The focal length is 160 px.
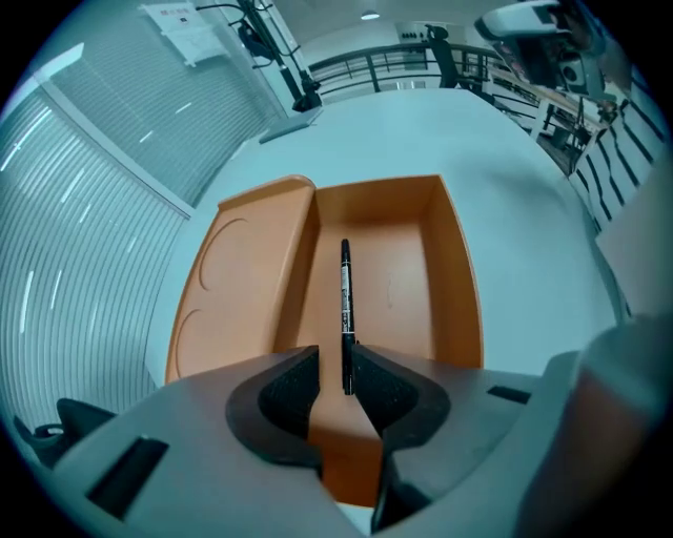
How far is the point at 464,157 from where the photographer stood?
0.175 meters

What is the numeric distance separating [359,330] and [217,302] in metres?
0.128

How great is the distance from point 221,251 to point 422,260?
0.663 feet

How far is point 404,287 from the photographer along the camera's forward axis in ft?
0.448

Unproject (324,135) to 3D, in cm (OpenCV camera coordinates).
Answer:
(-2.7, -33.6, 33.0)

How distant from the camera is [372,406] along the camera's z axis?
7.2cm

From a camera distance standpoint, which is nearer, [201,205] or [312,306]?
[312,306]

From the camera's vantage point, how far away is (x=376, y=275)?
0.485 ft

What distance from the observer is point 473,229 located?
0.451 ft

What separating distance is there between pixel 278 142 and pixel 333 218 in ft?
1.537

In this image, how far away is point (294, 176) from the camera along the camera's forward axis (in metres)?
0.132

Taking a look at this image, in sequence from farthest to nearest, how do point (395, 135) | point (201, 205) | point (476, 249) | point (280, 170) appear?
1. point (201, 205)
2. point (280, 170)
3. point (395, 135)
4. point (476, 249)

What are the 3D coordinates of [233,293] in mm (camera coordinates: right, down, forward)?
(-82, 21, 116)

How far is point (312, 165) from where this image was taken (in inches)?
11.02

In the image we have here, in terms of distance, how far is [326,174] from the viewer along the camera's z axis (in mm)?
251

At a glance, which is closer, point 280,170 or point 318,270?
point 318,270

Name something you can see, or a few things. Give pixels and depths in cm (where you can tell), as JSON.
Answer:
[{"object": "black pen", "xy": [344, 299]}, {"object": "box", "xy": [454, 264], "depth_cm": 9.8}]

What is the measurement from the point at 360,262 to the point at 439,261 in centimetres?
7.3
